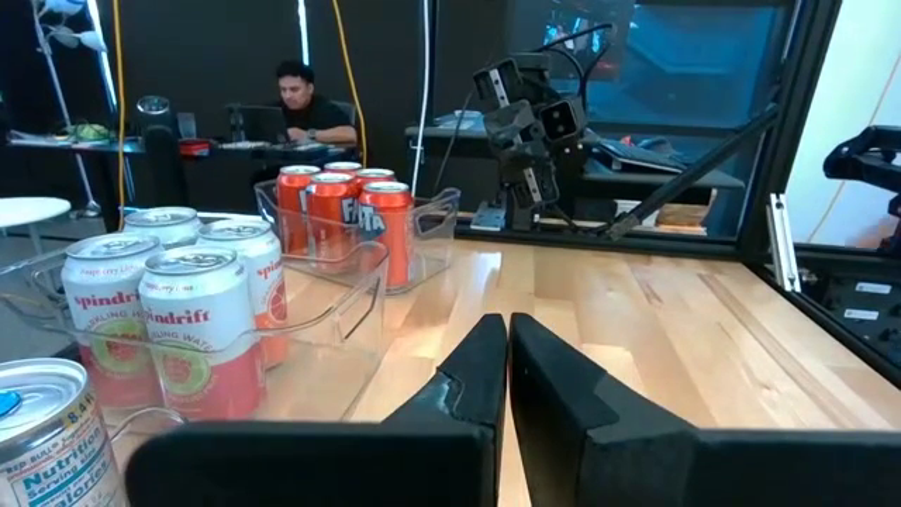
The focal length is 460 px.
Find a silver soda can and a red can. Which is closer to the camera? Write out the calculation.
Silver soda can: at (104, 259), depth ≈ 30.4 cm
Red can: at (386, 199), depth ≈ 52.0 cm
Comparison: 30.4 < 52.0
Closer: silver soda can
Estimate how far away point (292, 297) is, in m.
0.54
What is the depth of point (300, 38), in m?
2.79
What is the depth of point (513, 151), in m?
0.55
